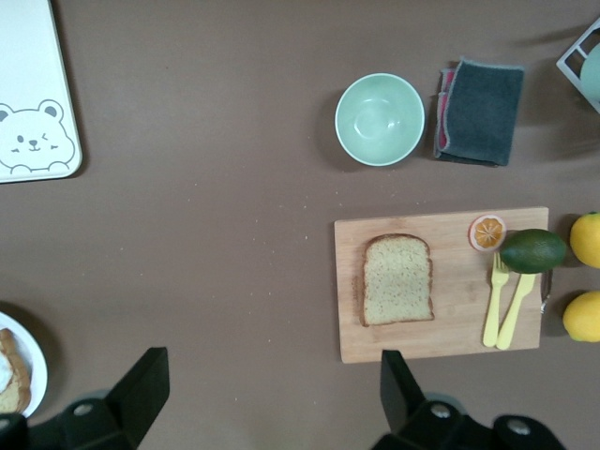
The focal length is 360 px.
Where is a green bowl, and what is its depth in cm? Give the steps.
Pixel: (380, 112)
Edges: (379, 73), (379, 165)
Size in the image = 165 - 73 = 92 px
Real size: about 12.1 cm
Distance from the camera = focal length * real size / size in the image = 360 * 12.1 / 92 = 47.3 cm
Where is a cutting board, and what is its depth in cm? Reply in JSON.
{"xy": [461, 267], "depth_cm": 57.0}
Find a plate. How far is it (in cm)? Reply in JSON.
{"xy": [32, 355], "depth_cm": 56.8}
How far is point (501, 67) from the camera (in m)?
0.509
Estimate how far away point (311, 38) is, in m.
0.513
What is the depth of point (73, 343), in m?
0.599
